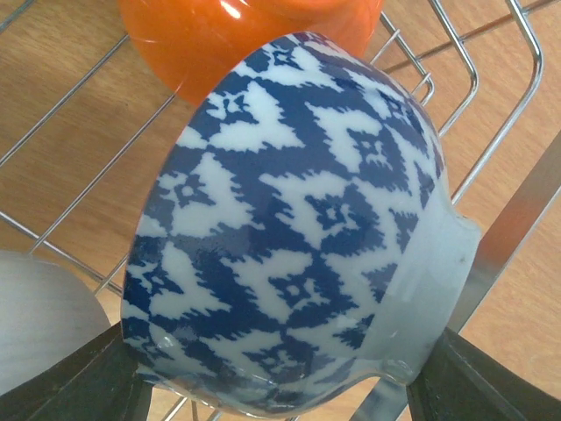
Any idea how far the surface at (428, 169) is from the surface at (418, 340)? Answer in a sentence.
My estimate is 0.037 m.
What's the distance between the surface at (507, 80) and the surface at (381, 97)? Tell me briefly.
About 0.243 m.
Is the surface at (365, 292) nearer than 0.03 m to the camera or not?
No
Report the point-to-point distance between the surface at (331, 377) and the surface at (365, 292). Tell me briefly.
Somewhere around 0.022 m.
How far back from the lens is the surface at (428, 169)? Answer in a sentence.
The camera is 0.073 m from the surface at (428, 169).
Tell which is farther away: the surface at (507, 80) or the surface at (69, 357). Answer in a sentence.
The surface at (507, 80) is further away.
